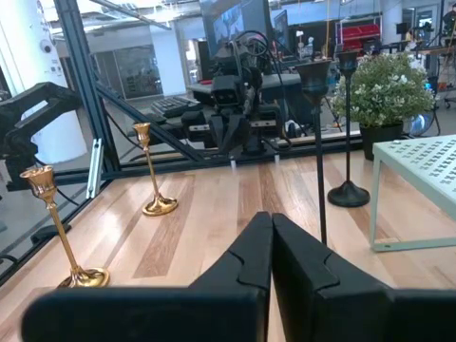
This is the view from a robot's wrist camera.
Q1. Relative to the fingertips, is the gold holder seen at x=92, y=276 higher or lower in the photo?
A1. lower

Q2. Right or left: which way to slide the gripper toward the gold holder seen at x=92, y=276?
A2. left

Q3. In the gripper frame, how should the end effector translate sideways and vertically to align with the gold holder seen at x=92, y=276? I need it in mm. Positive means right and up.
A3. -198, -204

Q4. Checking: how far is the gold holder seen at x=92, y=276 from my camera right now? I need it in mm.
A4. 387

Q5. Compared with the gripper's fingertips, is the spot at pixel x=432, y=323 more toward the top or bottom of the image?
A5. bottom

